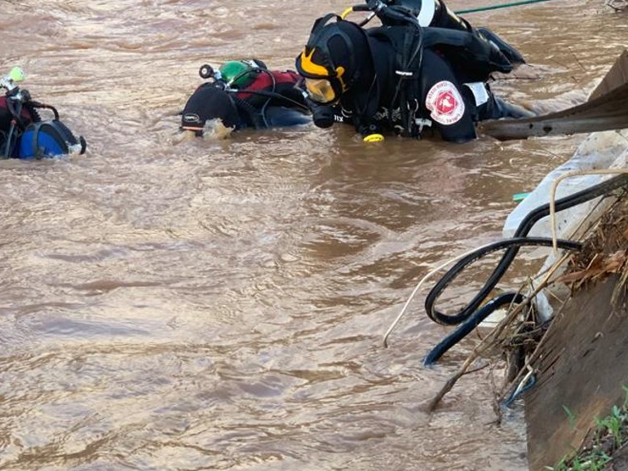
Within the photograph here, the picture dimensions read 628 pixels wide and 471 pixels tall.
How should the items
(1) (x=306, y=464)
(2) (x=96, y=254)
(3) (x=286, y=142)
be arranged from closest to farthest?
(1) (x=306, y=464), (2) (x=96, y=254), (3) (x=286, y=142)

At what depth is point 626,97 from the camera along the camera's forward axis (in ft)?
7.48

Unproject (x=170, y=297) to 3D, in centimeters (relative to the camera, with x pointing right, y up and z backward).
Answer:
(-55, -24, -428)

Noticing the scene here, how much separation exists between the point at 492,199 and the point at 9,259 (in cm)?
222

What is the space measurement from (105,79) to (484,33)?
3.13 meters

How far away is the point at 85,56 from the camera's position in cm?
888

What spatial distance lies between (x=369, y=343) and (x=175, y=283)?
1.06 meters

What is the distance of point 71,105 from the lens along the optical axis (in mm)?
7408

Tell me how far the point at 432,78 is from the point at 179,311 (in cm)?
213

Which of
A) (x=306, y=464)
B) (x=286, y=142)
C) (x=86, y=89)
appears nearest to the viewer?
(x=306, y=464)

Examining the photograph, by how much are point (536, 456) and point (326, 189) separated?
3.08 m

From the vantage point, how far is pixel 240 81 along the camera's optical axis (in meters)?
6.67

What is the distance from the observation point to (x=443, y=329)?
12.0 ft

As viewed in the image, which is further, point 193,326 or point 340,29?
point 340,29

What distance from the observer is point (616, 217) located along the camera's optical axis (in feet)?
8.91

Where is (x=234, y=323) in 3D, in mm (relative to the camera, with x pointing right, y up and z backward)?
(-288, -317, -4007)

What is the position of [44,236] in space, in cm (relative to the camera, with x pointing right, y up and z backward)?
(-123, -1, -502)

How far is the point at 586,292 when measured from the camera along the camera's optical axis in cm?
282

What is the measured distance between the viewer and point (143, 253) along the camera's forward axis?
4.81 m

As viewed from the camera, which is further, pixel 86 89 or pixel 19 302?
pixel 86 89

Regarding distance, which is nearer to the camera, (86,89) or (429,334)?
(429,334)

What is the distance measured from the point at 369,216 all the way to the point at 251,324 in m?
1.36

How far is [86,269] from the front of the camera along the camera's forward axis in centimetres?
461
